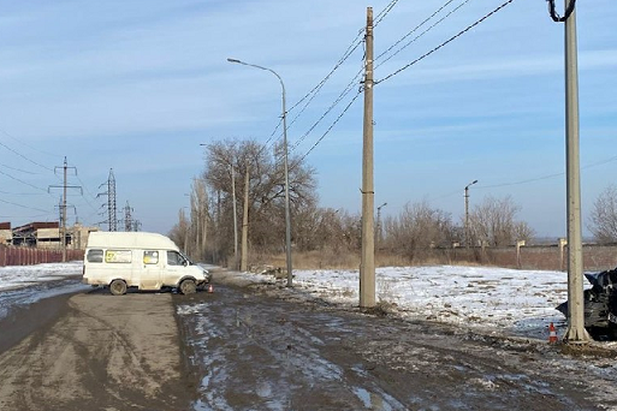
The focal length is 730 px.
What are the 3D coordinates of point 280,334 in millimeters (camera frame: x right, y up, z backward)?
(-595, -2810, -15891)

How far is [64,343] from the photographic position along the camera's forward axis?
15094mm

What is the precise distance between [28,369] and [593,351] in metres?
9.04

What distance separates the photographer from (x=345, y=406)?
8.48 metres

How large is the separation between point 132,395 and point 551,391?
17.3ft

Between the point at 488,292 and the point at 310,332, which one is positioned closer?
the point at 310,332

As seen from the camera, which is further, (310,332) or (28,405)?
(310,332)

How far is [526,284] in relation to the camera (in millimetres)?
29806

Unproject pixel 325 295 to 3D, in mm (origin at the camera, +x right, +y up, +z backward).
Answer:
(670, -3525, -28664)

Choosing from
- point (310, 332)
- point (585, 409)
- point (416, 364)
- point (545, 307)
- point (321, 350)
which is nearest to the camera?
point (585, 409)

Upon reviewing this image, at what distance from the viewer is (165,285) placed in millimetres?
31557

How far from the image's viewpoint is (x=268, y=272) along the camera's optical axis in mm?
52938

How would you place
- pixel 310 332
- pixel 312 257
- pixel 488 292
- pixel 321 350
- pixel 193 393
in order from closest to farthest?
pixel 193 393 < pixel 321 350 < pixel 310 332 < pixel 488 292 < pixel 312 257

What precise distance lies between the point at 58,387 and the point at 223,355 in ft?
11.4

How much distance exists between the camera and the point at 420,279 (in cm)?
3565

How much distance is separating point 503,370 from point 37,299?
2288cm

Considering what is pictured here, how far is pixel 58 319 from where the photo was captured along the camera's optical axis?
67.2ft

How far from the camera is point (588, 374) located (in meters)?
9.95

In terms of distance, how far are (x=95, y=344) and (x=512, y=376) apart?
8551 millimetres

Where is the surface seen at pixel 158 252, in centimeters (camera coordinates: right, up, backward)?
(-640, -203, -3151)

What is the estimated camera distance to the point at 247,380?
10.4 metres

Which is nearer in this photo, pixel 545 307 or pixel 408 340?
pixel 408 340

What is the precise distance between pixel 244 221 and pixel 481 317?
131ft
